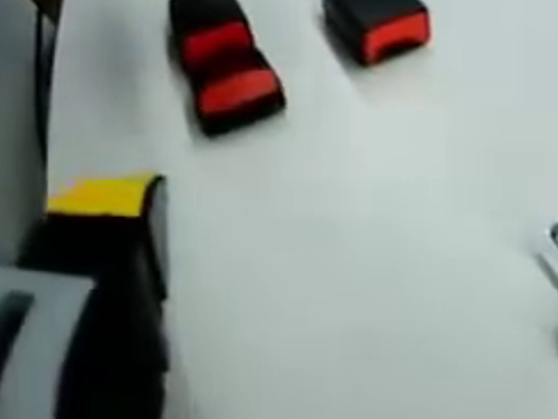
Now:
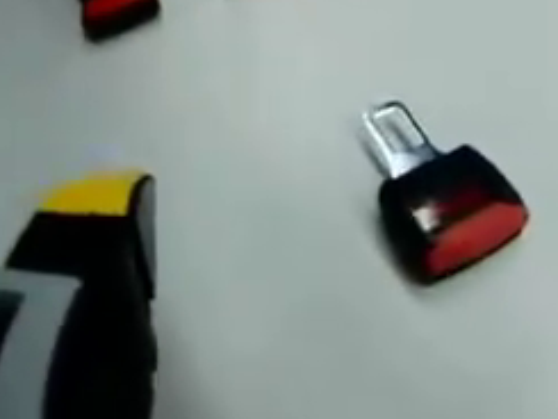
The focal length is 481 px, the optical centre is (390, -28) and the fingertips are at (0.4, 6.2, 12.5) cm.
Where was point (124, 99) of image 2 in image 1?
[251, 204]
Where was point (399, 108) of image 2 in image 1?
out of view
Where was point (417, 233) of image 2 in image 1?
out of view
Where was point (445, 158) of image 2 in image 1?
out of view
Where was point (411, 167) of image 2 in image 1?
out of view
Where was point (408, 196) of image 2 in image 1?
out of view
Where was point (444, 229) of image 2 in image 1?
out of view
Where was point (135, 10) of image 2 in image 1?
[258, 104]
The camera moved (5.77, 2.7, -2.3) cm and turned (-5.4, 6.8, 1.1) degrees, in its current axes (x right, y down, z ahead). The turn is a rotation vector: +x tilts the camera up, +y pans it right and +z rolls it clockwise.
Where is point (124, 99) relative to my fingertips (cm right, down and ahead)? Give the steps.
Same point in image 1: (251, 204)
Lens distortion: too large to triangulate
Estimated depth ≈ 23.4 cm
Right of the camera ≈ -15.0 cm
Down from the camera ≈ 7.1 cm
Offset = (right, down, depth) - fingertips = (-15.0, 7.1, 23.4) - (0.4, 6.2, 12.5) = (-15.4, 0.9, 10.9) cm
Is that point where the fingertips would close? no
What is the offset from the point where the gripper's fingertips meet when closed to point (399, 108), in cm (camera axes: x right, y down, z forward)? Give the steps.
Same point in image 1: out of view, so can't triangulate
Estimated depth ≈ 22.9 cm
Right of the camera ≈ 0.5 cm
Down from the camera ≈ 6.7 cm
Offset = (right, down, depth) - fingertips = (0.5, 6.7, 22.9) - (0.4, 6.2, 12.5) = (0.1, 0.5, 10.4) cm
Is that point where the fingertips would close? no
